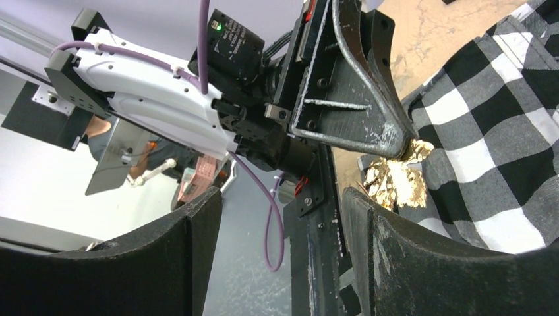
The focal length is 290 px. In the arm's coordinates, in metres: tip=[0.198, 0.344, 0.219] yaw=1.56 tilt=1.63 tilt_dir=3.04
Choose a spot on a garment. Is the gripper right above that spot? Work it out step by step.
Garment: pixel (482, 108)
Where the gripper would land: (490, 281)
Gap right in the image ≈ 0.072 m, ignoring height (the point only appears left of the landing spot because of the viewpoint)
Gap up in the image ≈ 0.154 m
Image right, in the arm's axes = (cos(yaw), sin(yaw)) = (cos(1.56), sin(1.56)) = (0.011, 1.000)
Image up, in the arm's axes = (-sin(yaw), cos(yaw)) = (-1.000, 0.011)
Move = gap right · image right + gap up · image up = 0.072 · (0.011, 1.000) + 0.154 · (-1.000, 0.011) = (-0.153, 0.074) m
New position = tip + move = (0.198, 0.344) + (-0.153, 0.074) = (0.045, 0.418) m
Length of the move = √((-0.153)² + 0.074²) = 0.170 m
Lined up (within 0.02 m)? 0.170 ≥ 0.02, so no
